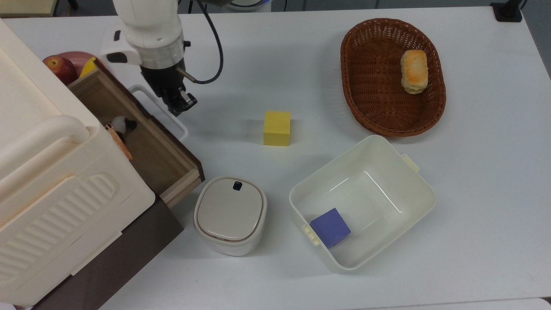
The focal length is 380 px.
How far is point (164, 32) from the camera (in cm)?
55.8
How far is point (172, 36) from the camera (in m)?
0.57
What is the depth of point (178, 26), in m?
0.58
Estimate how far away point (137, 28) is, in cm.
53.8
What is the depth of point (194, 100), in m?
0.70
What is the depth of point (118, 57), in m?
0.60
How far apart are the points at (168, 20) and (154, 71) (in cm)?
11.0
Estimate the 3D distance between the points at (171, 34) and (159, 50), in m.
0.03
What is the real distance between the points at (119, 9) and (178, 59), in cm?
12.3
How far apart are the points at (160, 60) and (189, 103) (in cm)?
11.8
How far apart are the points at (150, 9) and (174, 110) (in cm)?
28.3
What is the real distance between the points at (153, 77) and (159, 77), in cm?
1.2
